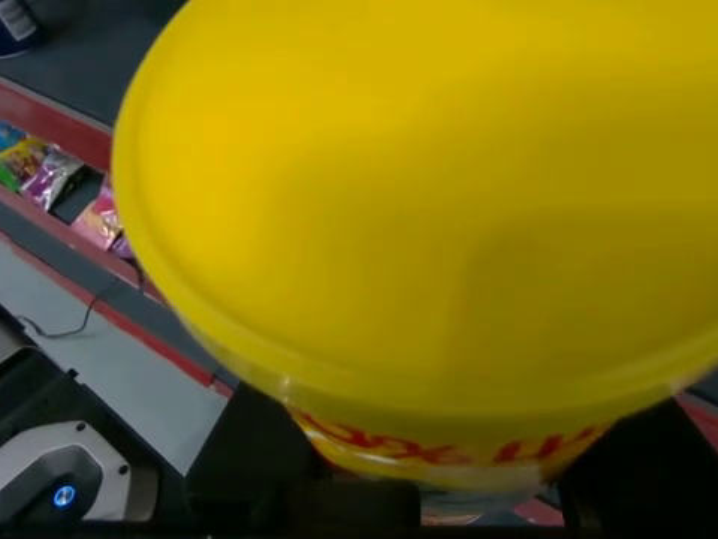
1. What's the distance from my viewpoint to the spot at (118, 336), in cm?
141.2 centimetres
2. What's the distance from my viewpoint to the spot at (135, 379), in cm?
133.7 centimetres
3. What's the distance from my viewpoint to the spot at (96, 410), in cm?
45.9 centimetres
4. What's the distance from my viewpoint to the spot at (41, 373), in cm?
47.3 centimetres
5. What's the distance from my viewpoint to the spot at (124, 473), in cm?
41.9 centimetres
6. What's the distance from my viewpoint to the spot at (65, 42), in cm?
54.8 centimetres
